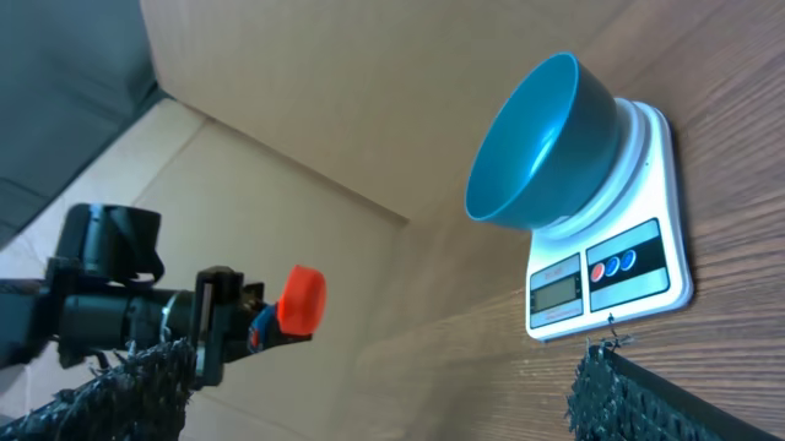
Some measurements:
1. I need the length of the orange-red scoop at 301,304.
approximately 2.3 inches
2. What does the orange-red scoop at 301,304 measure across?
approximately 1.5 inches
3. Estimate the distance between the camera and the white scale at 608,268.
approximately 11.9 inches
